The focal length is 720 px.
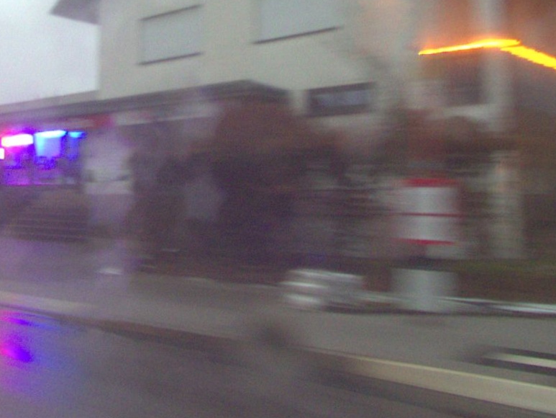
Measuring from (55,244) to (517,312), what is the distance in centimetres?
1265

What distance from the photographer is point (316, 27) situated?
17.5 meters

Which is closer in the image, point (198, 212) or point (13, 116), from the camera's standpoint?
point (198, 212)

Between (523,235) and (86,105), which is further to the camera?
(86,105)

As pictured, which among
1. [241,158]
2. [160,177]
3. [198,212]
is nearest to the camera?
[241,158]

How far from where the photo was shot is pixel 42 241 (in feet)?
63.5

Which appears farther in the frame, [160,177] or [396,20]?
[396,20]

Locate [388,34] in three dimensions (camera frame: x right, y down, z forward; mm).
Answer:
(2353, -3713, 16300)

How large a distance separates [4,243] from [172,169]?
7.42 m

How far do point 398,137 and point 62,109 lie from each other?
50.2ft

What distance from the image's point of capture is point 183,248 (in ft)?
48.9

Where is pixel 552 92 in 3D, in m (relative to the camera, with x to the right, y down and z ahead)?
(3.88, -1.65, 11.16)

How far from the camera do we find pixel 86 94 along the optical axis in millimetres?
22177

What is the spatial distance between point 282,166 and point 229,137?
1.21 metres

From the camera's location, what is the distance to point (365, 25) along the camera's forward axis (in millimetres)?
16658

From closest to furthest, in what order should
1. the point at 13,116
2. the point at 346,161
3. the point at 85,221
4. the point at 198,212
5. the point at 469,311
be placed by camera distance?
1. the point at 469,311
2. the point at 346,161
3. the point at 198,212
4. the point at 85,221
5. the point at 13,116

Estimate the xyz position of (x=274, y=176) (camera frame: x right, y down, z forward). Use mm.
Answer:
(-105, -603, 14191)

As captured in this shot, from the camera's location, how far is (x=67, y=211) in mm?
20487

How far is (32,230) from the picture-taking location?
20184mm

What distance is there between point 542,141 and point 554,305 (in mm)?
2300

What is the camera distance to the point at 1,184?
25136 millimetres

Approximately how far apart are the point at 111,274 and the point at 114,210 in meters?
5.81

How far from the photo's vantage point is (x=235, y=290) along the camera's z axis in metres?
11.5
